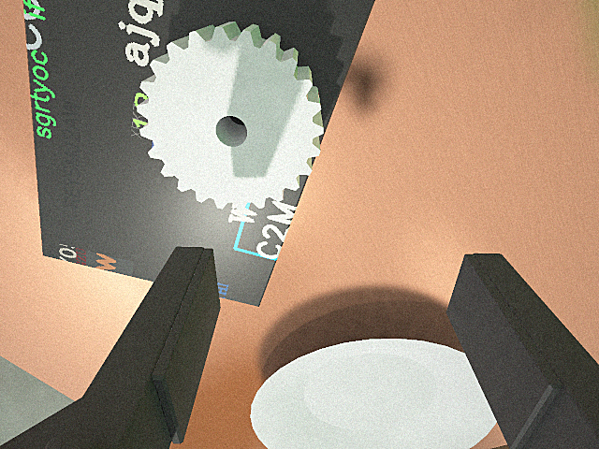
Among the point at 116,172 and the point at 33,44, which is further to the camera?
the point at 116,172

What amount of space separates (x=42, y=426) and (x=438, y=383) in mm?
275

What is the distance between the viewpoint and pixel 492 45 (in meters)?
0.148

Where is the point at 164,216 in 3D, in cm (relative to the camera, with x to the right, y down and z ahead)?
(-5.7, -0.3, 15.1)

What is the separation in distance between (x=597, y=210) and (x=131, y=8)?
234 millimetres

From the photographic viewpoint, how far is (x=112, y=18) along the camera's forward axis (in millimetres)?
112

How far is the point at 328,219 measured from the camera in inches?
7.68

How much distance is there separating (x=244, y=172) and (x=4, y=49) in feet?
0.412

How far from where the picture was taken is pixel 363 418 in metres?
0.296

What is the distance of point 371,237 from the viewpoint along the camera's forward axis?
0.201m

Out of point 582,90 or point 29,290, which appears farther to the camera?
point 29,290

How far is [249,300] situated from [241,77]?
0.365 feet

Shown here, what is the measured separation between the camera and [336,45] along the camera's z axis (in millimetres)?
115

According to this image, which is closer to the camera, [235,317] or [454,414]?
[235,317]

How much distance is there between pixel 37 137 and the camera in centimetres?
13.3

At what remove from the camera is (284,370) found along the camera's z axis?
23.2 cm

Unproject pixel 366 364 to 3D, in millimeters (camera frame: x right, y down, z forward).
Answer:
(48, 101, 257)
